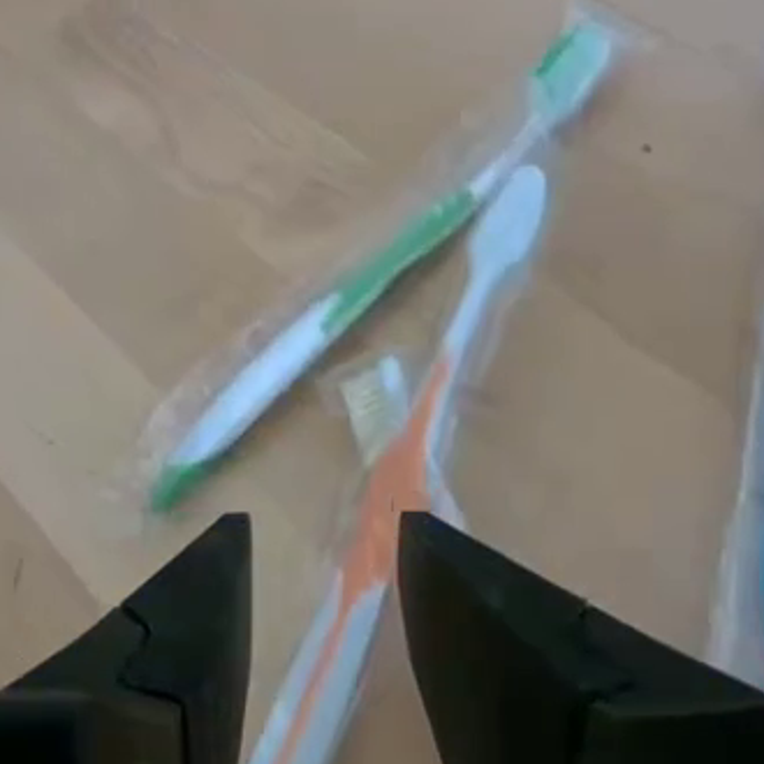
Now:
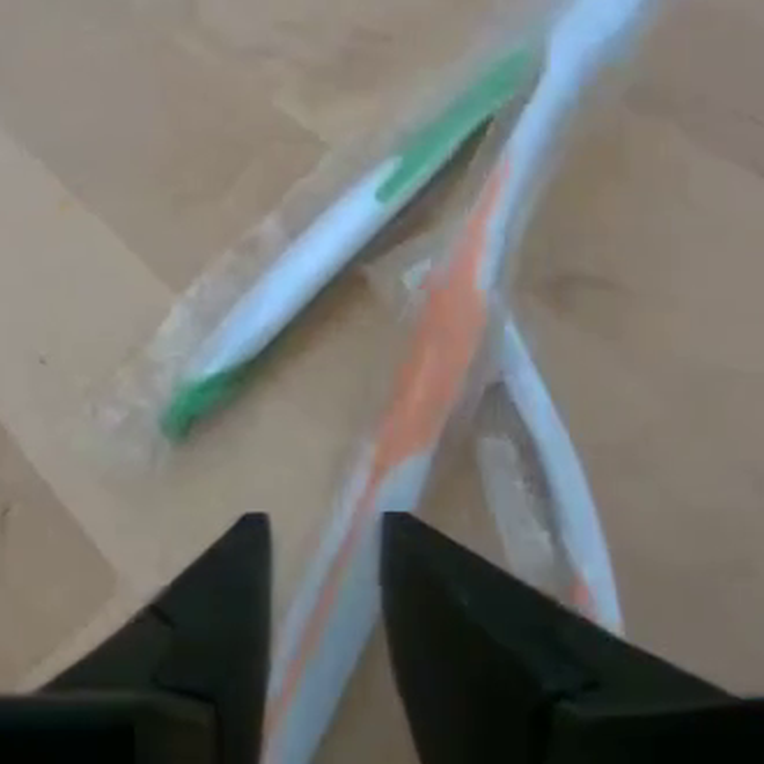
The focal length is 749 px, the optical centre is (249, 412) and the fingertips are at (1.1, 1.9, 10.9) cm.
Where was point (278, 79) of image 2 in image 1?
[244, 217]
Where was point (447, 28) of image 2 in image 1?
[381, 187]
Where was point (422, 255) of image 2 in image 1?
[356, 373]
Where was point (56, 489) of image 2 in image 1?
[64, 553]
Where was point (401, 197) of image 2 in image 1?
[342, 325]
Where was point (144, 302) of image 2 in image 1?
[134, 400]
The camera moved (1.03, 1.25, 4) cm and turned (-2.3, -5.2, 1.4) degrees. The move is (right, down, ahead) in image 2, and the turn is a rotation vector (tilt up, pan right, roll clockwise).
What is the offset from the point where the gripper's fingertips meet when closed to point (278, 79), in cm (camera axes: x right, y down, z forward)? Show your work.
In image 1: (244, 217)
Lens distortion: small
Corrected for the turn = (244, 217) rotated by (2.3, 5.2, -1.4) degrees = (307, 183)
Disparity in y = 183 - 79 = 104 px
Pixels from centre = 183 - 412 = -229 px
Depth = (focal length · move down - pixels from centre · move ahead) / disparity = (749 · 1.25 - (-229) · 4) / 104 = (936.25 - (-916)) / 104 = 1852.25 / 104 = 17.8 cm
Right of the camera = (x - centre x) · depth / focal length = (278 - 249) · 17.8 / 749 = 0.7 cm
Down from the camera = (y - centre y) · depth / focal length = (79 - 412) · 17.8 / 749 = -7.9 cm
Offset = (right, down, depth) - fingertips = (0.7, -7.9, 17.8) - (1.1, 1.9, 10.9) = (-0.4, -9.8, 6.9) cm
Between the fingers? no
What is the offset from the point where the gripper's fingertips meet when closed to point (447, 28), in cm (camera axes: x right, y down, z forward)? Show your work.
In image 1: (381, 187)
Lens distortion: small
Corrected for the turn = (381, 187) rotated by (2.3, 5.2, -1.4) degrees = (449, 145)
Disparity in y = 145 - 28 = 117 px
Pixels from centre = 145 - 412 = -267 px
Depth = (focal length · move down - pixels from centre · move ahead) / disparity = (749 · 1.25 - (-267) · 4) / 117 = (936.25 - (-1068)) / 117 = 2004.25 / 117 = 17.1 cm
Right of the camera = (x - centre x) · depth / focal length = (447 - 249) · 17.1 / 749 = 4.5 cm
Down from the camera = (y - centre y) · depth / focal length = (28 - 412) · 17.1 / 749 = -8.8 cm
Offset = (right, down, depth) - fingertips = (4.5, -8.8, 17.1) - (1.1, 1.9, 10.9) = (3.4, -10.7, 6.2) cm
Between the fingers? no
